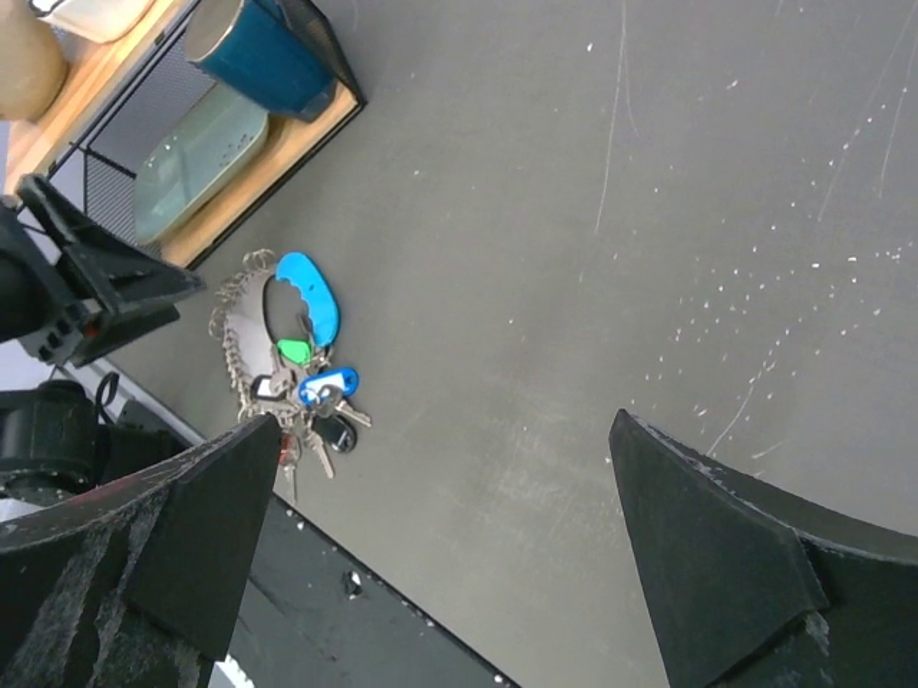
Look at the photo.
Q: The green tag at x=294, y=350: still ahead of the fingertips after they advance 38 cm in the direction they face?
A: no
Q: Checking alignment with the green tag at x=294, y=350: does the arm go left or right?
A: left
